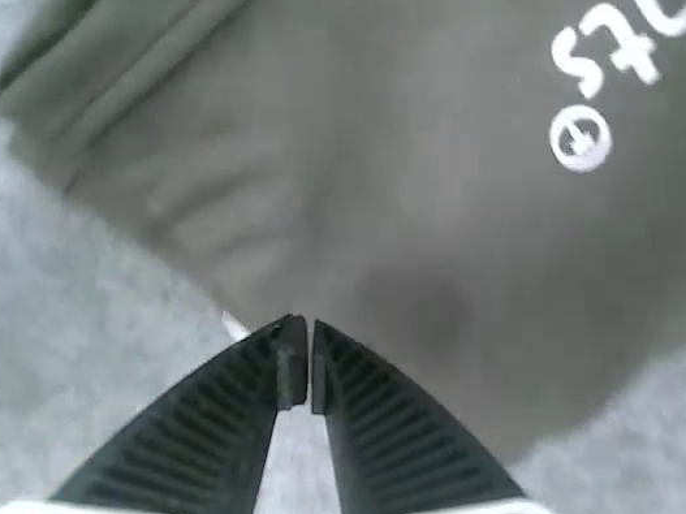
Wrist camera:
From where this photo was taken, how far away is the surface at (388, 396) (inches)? 4.2 in
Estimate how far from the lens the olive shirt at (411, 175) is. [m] 0.156 m
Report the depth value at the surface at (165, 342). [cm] 18.5 cm
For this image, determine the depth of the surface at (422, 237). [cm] 16.1 cm
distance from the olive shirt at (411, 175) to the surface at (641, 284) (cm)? 7.5 cm
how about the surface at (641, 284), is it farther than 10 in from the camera No
